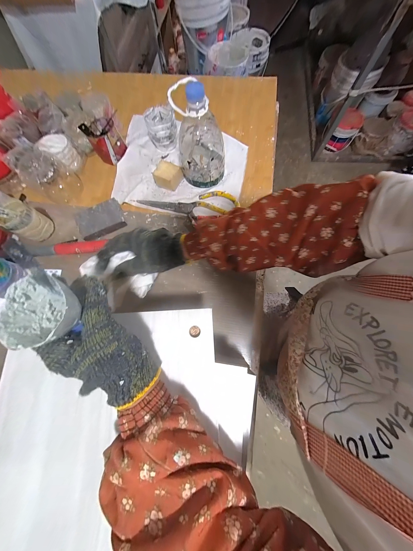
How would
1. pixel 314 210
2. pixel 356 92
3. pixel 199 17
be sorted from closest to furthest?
pixel 314 210, pixel 199 17, pixel 356 92

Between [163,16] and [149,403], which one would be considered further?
[163,16]

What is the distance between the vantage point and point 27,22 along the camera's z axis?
674 millimetres

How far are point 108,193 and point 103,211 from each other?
81 mm

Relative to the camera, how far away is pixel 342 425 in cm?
14.7

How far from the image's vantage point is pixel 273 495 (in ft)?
2.81

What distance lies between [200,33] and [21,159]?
120.5 centimetres

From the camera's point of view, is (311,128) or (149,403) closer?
(149,403)

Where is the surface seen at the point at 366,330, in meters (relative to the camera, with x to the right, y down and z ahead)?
(0.151, 0.051, 0.167)

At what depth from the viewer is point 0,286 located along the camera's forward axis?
308 mm

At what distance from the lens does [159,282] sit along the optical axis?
0.38 meters

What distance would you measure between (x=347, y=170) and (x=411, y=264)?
1689 millimetres

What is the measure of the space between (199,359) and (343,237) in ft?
0.70

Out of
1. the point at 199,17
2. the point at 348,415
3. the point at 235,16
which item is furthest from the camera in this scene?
the point at 235,16

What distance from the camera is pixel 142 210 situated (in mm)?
424

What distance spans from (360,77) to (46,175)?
1531 millimetres

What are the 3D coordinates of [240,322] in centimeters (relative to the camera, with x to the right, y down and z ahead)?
(6.7, 9.2, 34.9)

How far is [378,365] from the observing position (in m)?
0.14

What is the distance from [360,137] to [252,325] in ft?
6.05

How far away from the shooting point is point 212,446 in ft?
0.55

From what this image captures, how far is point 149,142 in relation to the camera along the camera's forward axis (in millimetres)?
464

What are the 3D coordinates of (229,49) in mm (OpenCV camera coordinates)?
(120, -1184, 932)

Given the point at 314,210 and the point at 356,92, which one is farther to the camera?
the point at 356,92
